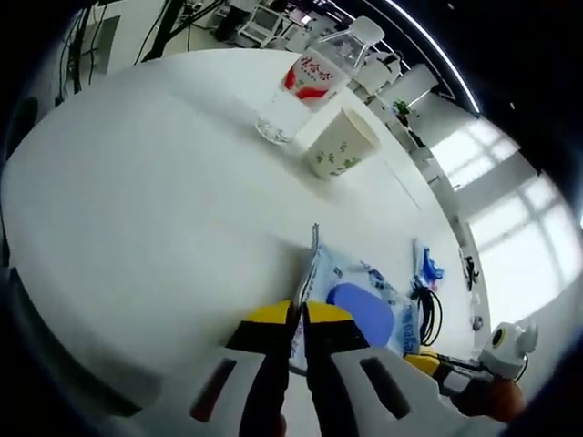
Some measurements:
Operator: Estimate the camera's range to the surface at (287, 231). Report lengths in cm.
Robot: 17.2
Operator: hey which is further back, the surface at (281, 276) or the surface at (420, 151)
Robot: surface at (420, 151)
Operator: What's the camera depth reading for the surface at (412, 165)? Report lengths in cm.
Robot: 87.3
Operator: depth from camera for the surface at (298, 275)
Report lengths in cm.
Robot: 15.7
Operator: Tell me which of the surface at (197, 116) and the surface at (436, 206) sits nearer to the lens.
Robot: surface at (197, 116)
